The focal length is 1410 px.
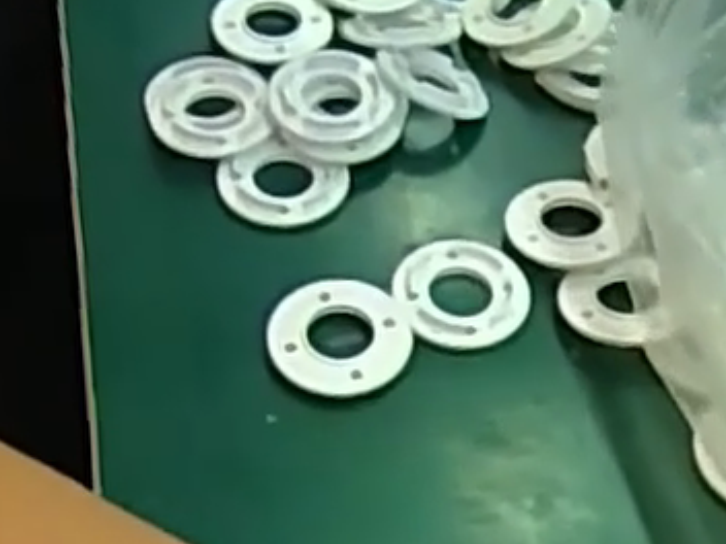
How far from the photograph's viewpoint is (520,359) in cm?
45.4

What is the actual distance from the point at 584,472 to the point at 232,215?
0.150 meters

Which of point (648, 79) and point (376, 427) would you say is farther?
point (648, 79)

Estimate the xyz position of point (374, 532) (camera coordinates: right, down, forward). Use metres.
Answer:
(0.004, 0.075, 0.411)

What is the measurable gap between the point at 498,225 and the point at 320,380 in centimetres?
9.3

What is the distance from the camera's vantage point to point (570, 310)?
458mm

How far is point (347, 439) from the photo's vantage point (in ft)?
1.409

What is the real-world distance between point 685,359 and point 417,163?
13.3cm

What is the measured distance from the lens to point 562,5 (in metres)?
0.541

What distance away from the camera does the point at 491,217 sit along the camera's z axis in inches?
19.35

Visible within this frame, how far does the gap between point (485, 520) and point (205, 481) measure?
0.082m

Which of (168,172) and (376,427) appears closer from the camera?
(376,427)

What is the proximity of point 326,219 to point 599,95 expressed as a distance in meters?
0.117

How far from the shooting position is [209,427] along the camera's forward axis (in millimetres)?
428

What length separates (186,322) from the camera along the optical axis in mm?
452

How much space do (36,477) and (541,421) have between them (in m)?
0.160

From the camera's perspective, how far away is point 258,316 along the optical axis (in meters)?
0.451

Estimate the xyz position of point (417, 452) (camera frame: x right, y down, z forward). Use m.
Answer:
(0.017, 0.054, 0.427)

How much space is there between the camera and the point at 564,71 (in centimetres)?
52.9

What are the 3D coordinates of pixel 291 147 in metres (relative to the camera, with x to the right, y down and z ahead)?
(-0.025, -0.044, 0.498)

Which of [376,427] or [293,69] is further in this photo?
[293,69]
